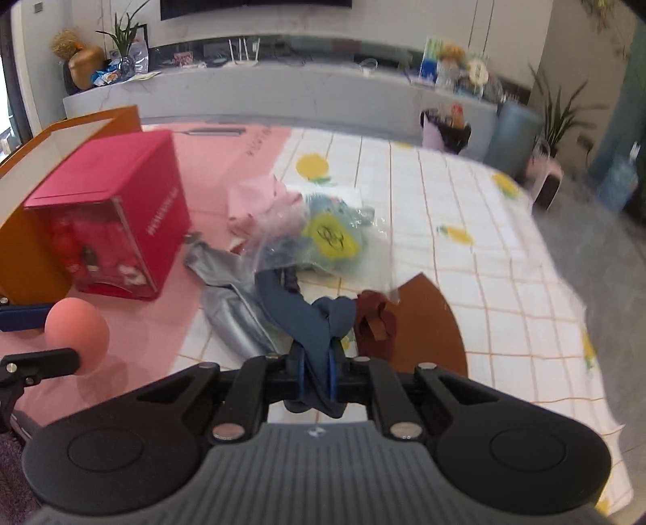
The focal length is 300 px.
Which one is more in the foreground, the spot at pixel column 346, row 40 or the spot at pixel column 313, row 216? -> The spot at pixel column 313, row 216
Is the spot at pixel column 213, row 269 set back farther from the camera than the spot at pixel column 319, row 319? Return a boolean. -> True
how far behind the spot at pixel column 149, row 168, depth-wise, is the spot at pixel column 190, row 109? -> Around 133.7 centimetres
